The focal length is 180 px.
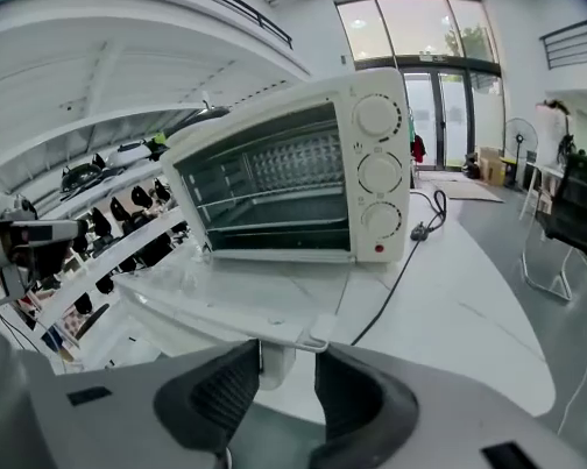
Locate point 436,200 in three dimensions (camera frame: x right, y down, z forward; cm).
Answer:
(30.9, -8.1, 32.5)

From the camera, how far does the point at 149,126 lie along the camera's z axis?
118.0 cm

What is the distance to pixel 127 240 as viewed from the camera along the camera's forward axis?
1.084m

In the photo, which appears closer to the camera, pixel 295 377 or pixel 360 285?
pixel 295 377

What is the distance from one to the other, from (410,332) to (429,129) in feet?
16.377

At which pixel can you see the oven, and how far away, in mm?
(292, 182), 498 mm

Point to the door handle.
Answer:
(276, 362)

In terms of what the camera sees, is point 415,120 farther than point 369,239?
Yes

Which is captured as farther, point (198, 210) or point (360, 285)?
point (198, 210)

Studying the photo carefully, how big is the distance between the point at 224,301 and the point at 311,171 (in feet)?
1.259

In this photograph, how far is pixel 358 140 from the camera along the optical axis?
186mm

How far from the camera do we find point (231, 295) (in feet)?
0.941

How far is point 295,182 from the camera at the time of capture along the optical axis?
49.5 cm

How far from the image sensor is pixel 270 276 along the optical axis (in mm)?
310

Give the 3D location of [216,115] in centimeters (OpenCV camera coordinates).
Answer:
(-14.1, -22.6, 28.4)

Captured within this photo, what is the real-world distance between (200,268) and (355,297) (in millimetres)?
355

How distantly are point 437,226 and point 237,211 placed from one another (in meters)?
0.486

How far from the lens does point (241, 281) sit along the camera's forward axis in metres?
0.315

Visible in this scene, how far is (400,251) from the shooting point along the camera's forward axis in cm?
23.1
